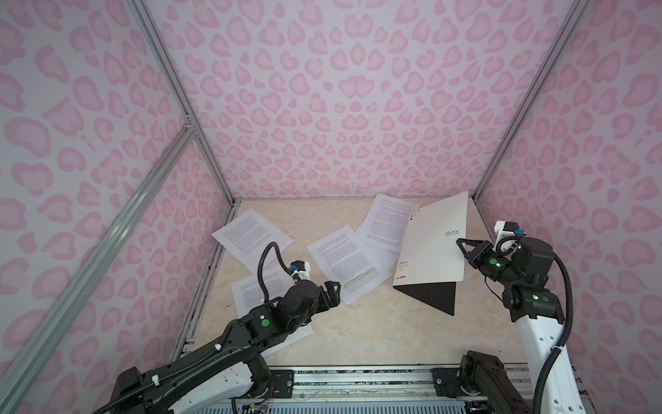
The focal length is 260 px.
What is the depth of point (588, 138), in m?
0.72
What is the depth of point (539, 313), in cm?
48.1
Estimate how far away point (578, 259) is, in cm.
75.8
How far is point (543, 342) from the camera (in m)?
0.45
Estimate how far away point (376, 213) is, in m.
1.17
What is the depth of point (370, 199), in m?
1.24
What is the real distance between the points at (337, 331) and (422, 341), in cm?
27.6
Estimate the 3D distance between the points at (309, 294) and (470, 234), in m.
0.84
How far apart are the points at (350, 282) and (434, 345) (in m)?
0.34
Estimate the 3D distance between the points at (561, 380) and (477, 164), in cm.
91.4
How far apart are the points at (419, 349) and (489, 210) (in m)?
0.73
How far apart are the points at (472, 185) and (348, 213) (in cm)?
60.4
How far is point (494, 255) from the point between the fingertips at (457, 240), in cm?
11.8
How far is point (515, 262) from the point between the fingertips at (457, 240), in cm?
18.1
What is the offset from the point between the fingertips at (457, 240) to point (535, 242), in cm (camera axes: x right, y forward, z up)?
8.4, -18.1, 1.0
